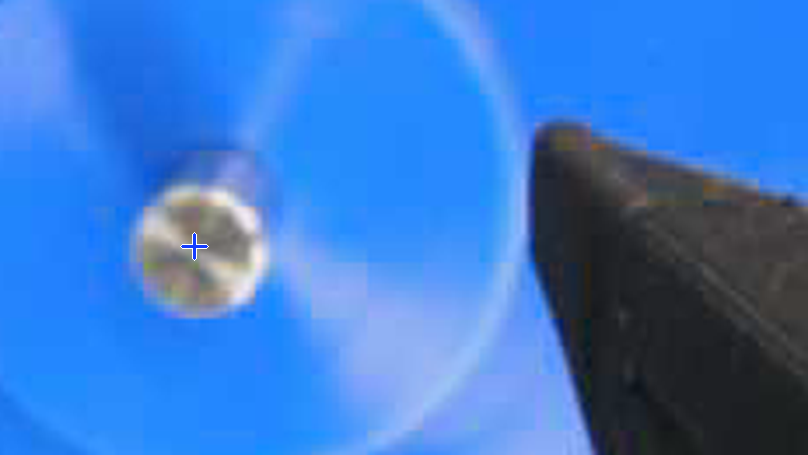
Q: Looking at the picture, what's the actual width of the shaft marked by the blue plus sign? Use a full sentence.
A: The span of the shaft marked by the blue plus sign from edge to edge is 1.2 cm.
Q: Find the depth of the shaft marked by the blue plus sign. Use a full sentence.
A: From the viewpoint of this photo, the shaft marked by the blue plus sign is 19.9 cm away.
